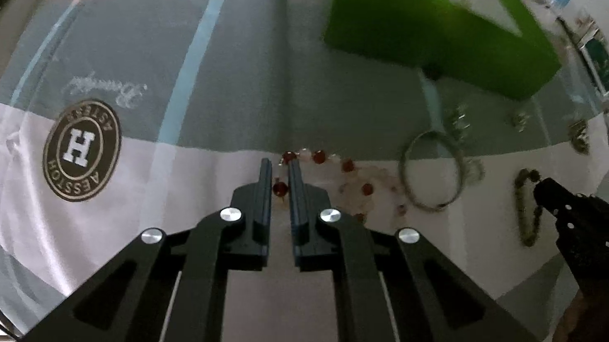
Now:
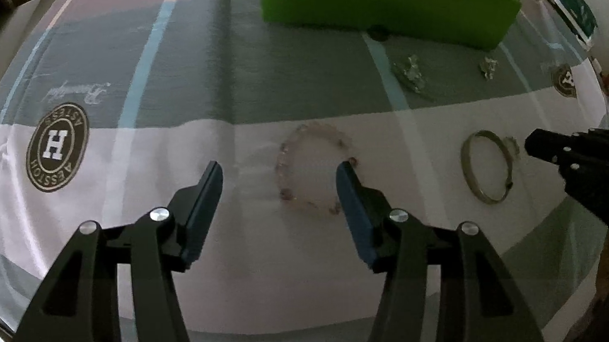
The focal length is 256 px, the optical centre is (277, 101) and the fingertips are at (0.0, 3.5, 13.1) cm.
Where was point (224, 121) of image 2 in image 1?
[279, 152]
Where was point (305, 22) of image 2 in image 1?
[366, 49]
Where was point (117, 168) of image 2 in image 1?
[156, 189]
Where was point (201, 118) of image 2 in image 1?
[254, 145]
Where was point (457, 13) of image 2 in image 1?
[507, 66]
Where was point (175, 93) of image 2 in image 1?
[225, 111]
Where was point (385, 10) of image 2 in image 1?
[442, 50]
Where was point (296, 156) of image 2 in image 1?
[352, 198]
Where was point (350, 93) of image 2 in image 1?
[404, 136]
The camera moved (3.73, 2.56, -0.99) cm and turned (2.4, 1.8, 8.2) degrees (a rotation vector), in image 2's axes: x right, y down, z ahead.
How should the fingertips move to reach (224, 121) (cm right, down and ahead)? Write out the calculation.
Match in image 1: (279, 152)
Lens distortion: small
With the camera's turn undone = (279, 152) rotated by (-2.4, -1.8, -8.2) degrees = (279, 163)
Shift in x = 279 - 224 = 55 px
Pixels from centre = 279 - 277 = 2 px
Depth = (focal length × move right - pixels from centre × move ahead) / shift = (256 × 3.73 - 2 × (-0.99)) / 55 = (954.88 - (-1.98)) / 55 = 956.86 / 55 = 17.4 cm
Right of the camera = (x - centre x) × depth / focal length = (224 - 277) × 17.4 / 256 = -3.6 cm
Down from the camera = (y - centre y) × depth / focal length = (121 - 101) × 17.4 / 256 = 1.4 cm
Offset = (right, down, depth) - fingertips = (-3.6, 1.4, 17.4) - (0.0, 3.5, 13.1) = (-3.6, -2.1, 4.3) cm
Between the fingers? no
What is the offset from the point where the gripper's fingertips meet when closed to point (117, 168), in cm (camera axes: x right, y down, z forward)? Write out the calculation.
Match in image 1: (156, 189)
Lens distortion: noticeable, but triangulation still works here
With the camera's turn undone = (156, 189) rotated by (-2.4, -1.8, -8.2) degrees = (159, 220)
Shift in y = 220 - 168 = 52 px
Pixels from centre = 220 - 101 = 119 px
Depth = (focal length × move down - pixels from centre × move ahead) / shift = (256 × 2.56 - 119 × (-0.99)) / 52 = (655.36 - (-117.81)) / 52 = 773.17 / 52 = 14.9 cm
Right of the camera ≈ -11.2 cm
Down from the camera ≈ 4.7 cm
Offset = (right, down, depth) - fingertips = (-11.2, 4.7, 14.9) - (0.0, 3.5, 13.1) = (-11.2, 1.2, 1.8) cm
Between the fingers? no
